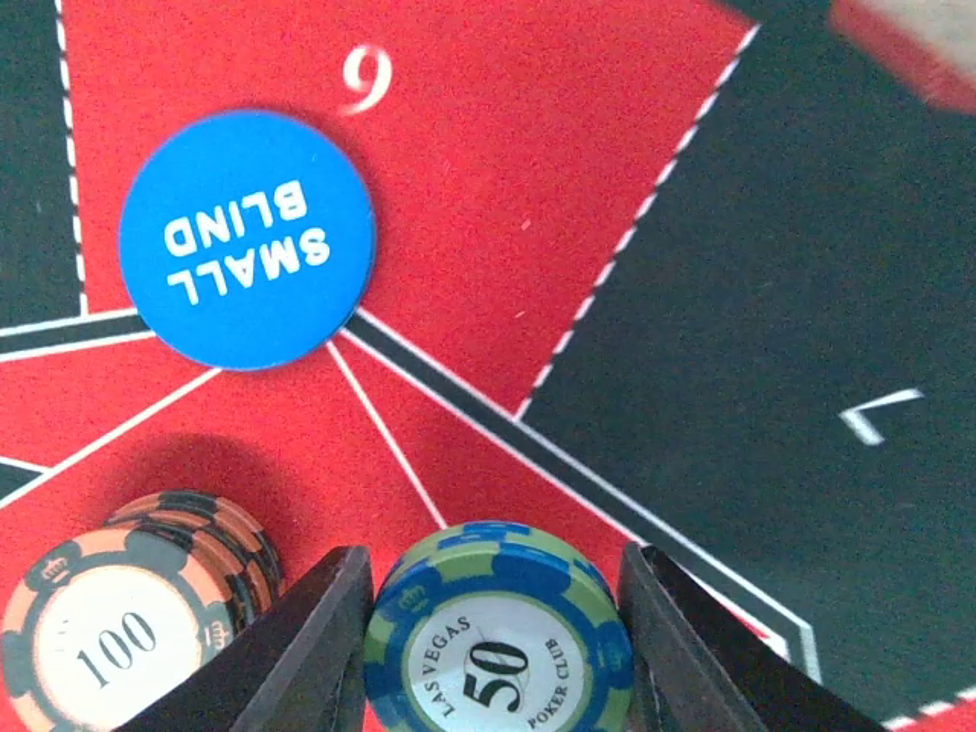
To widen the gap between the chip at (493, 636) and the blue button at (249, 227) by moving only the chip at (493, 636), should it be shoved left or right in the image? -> right
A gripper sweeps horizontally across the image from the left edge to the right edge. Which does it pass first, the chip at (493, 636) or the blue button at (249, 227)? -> the blue button
